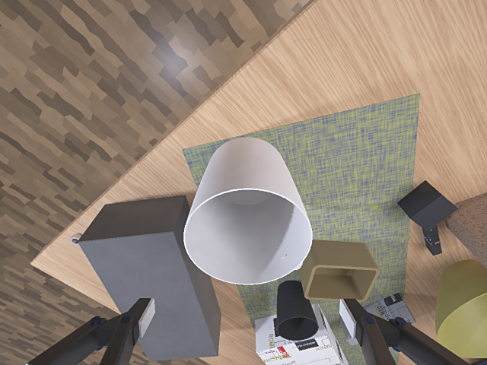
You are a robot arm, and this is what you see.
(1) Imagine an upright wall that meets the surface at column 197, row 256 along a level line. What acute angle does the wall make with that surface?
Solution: 1°
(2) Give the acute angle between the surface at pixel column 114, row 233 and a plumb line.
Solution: 1°
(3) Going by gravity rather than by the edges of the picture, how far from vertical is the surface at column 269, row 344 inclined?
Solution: 0°
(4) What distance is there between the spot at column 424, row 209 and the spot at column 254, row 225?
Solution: 181 mm
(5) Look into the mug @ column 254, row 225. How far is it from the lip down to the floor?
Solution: 106 mm
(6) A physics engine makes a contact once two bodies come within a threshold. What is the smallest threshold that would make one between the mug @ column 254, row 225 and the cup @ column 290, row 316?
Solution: 110 mm
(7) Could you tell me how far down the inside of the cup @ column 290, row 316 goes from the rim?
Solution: 58 mm
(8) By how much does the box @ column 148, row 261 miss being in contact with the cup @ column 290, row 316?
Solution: 85 mm
